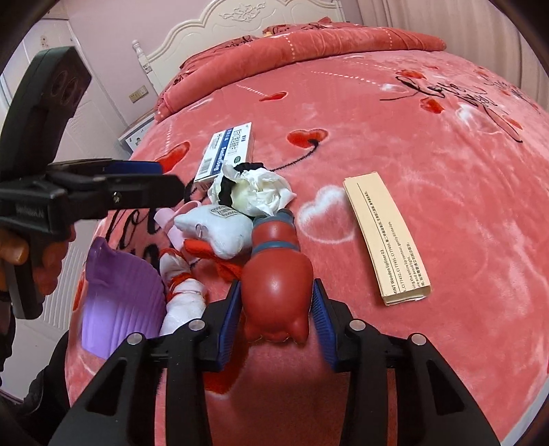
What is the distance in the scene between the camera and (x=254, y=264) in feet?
0.362

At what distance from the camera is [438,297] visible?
90 millimetres

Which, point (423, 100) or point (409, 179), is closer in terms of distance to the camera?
point (409, 179)

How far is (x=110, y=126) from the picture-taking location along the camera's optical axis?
1151 mm

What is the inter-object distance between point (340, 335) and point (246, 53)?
2.645 feet

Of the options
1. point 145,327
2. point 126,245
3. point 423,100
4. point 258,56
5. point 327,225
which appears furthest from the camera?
point 258,56

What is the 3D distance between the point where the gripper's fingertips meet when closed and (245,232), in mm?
43

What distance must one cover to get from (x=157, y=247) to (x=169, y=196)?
0.357 ft

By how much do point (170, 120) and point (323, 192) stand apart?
1.932 feet

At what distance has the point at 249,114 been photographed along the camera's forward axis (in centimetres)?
32.2

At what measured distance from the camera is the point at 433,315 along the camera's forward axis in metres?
0.086

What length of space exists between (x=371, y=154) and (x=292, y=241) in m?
0.123

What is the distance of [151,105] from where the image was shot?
140.4 cm

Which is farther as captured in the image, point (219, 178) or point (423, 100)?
point (423, 100)

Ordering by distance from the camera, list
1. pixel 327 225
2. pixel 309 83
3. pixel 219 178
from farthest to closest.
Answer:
pixel 309 83, pixel 219 178, pixel 327 225

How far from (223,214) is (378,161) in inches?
5.56

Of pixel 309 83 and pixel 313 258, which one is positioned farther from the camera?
pixel 309 83

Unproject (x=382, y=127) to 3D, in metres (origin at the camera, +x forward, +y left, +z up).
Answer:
(0.200, -0.125, 0.121)

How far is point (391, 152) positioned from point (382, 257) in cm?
12.8

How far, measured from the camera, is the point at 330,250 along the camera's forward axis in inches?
5.18

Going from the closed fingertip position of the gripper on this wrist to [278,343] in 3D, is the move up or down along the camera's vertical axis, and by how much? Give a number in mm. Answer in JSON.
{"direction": "down", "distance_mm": 25}

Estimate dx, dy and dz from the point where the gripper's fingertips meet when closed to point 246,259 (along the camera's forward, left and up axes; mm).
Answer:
(8, 19, 19)

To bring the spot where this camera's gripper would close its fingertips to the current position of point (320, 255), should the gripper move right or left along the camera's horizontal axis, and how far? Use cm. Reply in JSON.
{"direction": "right", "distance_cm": 2.9}

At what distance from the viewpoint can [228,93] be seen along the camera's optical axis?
498 mm

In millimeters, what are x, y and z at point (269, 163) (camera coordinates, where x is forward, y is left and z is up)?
(209, 4, 71)

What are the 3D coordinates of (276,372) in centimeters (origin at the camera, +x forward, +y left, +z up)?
(9.7, -0.1, -7.5)

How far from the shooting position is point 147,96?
4.331ft
